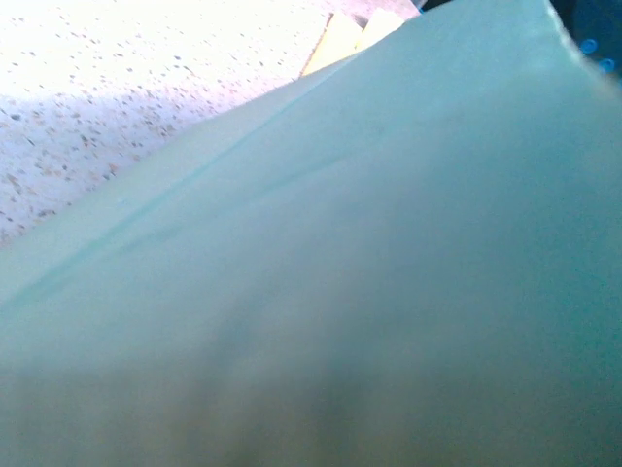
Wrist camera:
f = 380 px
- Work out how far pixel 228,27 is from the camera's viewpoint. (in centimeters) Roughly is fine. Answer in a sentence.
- Along the camera's viewing axis, pixel 228,27 is 30 cm out.
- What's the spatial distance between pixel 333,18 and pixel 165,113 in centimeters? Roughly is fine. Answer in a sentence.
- Going straight from pixel 333,18 to pixel 165,113 covers 28 cm.
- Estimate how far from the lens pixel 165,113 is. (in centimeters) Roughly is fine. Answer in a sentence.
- From the viewpoint of this photo, pixel 165,113 is 22 cm away.
